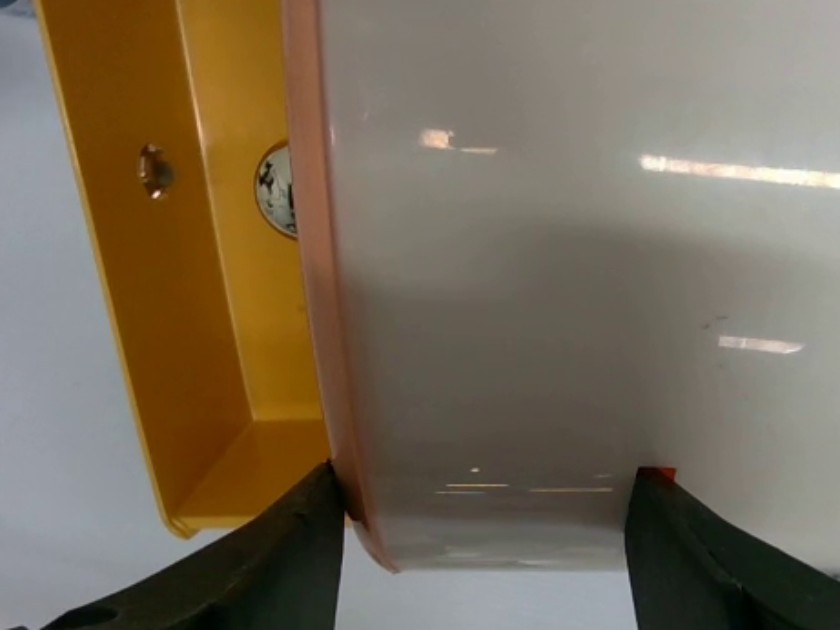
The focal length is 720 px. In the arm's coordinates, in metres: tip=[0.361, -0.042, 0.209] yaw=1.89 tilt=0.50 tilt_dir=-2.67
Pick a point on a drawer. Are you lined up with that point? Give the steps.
Drawer: pixel (179, 241)
Where the gripper would land: (488, 480)
Offset right in the picture ~ -0.111 m
Offset up in the picture ~ 0.033 m
Picture right, in the arm's axes = (cos(yaw), sin(yaw)) = (cos(1.89), sin(1.89)) = (-0.314, 0.949)
Picture up, in the arm's axes = (-sin(yaw), cos(yaw)) = (-0.949, -0.314)
Move = offset right * picture right + offset up * picture up = -0.111 * (-0.314, 0.949) + 0.033 * (-0.949, -0.314) = (0.004, -0.116) m
Goal = tip + move = (0.361, -0.042) + (0.004, -0.116) = (0.365, -0.158) m
Distance to move = sqrt(0.004**2 + (-0.116)**2) = 0.116 m
Lined up (within 0.02 m)? 0.116 >= 0.02, so no
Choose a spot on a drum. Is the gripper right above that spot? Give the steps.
Drum: pixel (671, 241)
Where the gripper would land: (488, 480)
Offset right in the picture ~ 0.031 m
Offset up in the picture ~ 0.053 m
Picture right, in the arm's axes = (cos(yaw), sin(yaw)) = (cos(1.89), sin(1.89)) = (-0.314, 0.949)
Picture up, in the arm's axes = (-sin(yaw), cos(yaw)) = (-0.949, -0.314)
Move = offset right * picture right + offset up * picture up = 0.031 * (-0.314, 0.949) + 0.053 * (-0.949, -0.314) = (-0.060, 0.013) m
Goal = tip + move = (0.361, -0.042) + (-0.060, 0.013) = (0.301, -0.029) m
Distance to move = sqrt((-0.060)**2 + 0.013**2) = 0.061 m
Lined up (within 0.02 m)? 0.061 >= 0.02, so no
